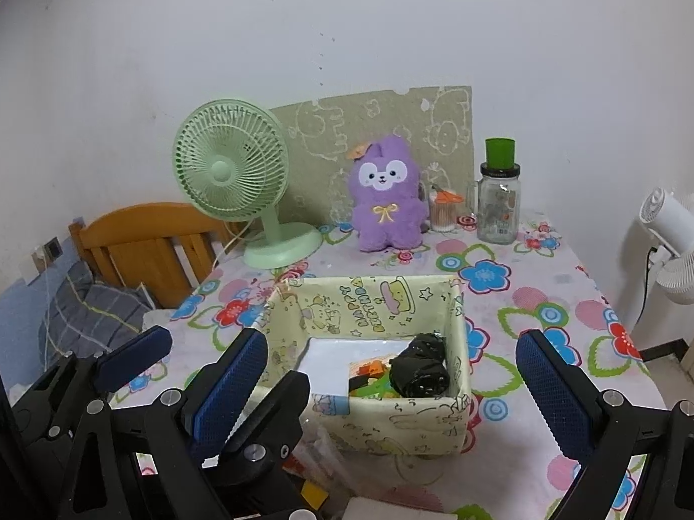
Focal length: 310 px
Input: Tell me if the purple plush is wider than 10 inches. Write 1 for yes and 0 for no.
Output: 0
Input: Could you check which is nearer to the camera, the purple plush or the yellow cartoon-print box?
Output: The yellow cartoon-print box.
